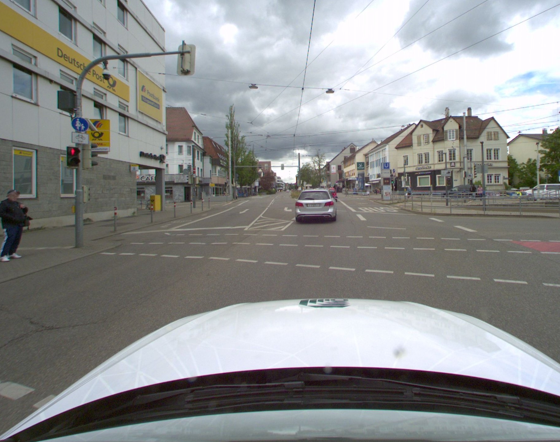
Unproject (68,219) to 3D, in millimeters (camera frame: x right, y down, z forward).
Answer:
(-9548, -192, 15253)

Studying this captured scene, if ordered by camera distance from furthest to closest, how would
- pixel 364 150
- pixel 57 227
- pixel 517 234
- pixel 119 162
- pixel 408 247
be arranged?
pixel 364 150
pixel 119 162
pixel 57 227
pixel 517 234
pixel 408 247

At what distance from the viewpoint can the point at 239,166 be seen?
5967 cm

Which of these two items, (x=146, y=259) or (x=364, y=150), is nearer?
(x=146, y=259)

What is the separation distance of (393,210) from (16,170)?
17.8m

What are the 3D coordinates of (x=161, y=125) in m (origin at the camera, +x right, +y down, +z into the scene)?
(-9.34, -7.67, 24.81)

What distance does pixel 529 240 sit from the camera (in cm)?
744

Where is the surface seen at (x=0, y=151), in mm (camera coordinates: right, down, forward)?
(-9716, -2506, 11750)

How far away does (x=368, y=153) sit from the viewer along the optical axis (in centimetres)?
7081

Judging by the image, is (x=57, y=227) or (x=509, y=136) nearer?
(x=57, y=227)

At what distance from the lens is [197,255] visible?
7.36 meters

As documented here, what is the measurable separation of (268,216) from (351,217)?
4.90m

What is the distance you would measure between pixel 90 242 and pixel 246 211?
40.9 feet

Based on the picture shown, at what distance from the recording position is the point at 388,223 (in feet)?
38.3

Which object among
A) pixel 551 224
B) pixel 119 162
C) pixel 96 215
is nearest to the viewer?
pixel 551 224

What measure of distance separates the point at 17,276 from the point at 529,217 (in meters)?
17.4

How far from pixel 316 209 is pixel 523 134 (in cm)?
5781

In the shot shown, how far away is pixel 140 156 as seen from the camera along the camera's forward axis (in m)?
21.5

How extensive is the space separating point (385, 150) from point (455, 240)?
181 feet

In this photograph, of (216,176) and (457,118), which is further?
(216,176)

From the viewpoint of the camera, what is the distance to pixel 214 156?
222ft

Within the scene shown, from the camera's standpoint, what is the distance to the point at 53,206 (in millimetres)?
14283

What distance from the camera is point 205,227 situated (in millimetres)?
13046
